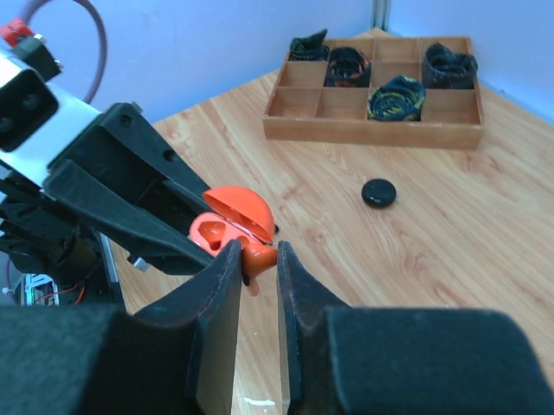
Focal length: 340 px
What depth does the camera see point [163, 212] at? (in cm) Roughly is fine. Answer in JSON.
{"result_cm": 24}
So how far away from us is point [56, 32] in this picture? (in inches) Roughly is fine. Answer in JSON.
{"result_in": 21}
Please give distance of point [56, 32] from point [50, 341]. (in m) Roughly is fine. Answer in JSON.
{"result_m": 0.67}
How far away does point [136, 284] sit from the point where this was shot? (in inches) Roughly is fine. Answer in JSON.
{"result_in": 18}
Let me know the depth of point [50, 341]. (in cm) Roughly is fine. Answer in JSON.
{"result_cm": 3}
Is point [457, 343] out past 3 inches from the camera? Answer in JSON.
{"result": false}
